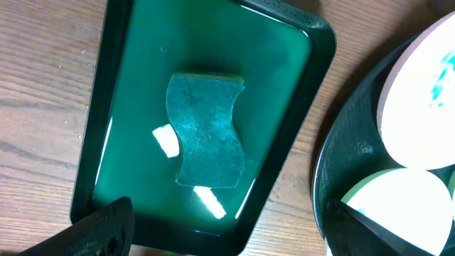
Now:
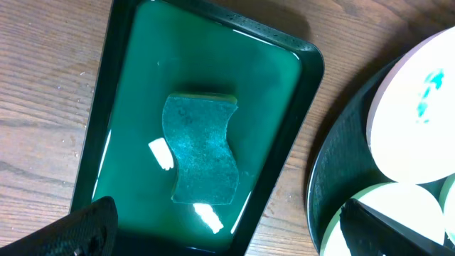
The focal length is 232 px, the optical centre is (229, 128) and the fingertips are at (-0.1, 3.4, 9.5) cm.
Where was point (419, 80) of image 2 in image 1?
[435, 60]
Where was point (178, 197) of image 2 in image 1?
[182, 180]
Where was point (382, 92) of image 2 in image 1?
[395, 74]
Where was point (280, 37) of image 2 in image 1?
[290, 12]
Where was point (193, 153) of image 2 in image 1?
[198, 134]
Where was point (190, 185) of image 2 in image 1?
[194, 167]
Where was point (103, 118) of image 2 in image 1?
[105, 99]
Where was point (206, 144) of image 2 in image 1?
[211, 126]
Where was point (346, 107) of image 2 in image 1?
[356, 89]
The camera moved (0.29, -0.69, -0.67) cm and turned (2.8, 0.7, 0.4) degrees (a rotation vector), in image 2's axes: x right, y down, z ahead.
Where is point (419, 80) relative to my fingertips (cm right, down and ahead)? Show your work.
Same point in image 1: (435, 60)
Lens distortion: small
Corrected for the turn = (435, 60) rotated by (-2.8, -0.7, -0.4) degrees = (427, 71)
Parallax in y = 71 − 80 = -9 px, too small to triangulate
Depth ≈ 24.4 cm
Right of the camera ≈ 20.3 cm
Down from the camera ≈ -5.2 cm
From the fingertips = (right, down, depth) − fingertips = (20.3, -5.2, 24.4) − (-0.1, 3.4, 9.5) = (20.4, -8.6, 14.9) cm
Between the fingers? no
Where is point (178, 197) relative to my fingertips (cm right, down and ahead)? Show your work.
Same point in image 1: (182, 180)
Lens distortion: small
Corrected for the turn = (182, 180) rotated by (-2.8, -0.7, -0.4) degrees = (179, 193)
Parallax in y = 193 − 197 = -4 px, too small to triangulate
Depth ≈ 24.6 cm
Right of the camera = (x − centre x) × depth ÷ focal length = (178 − 229) × 24.6 ÷ 232 = -5.4 cm
Down from the camera = (y − centre y) × depth ÷ focal length = (197 − 128) × 24.6 ÷ 232 = 7.3 cm
From the fingertips = (right, down, depth) − fingertips = (-5.4, 7.3, 24.6) − (-0.1, 3.4, 9.5) = (-5.3, 3.9, 15.1) cm
Between the fingers? no
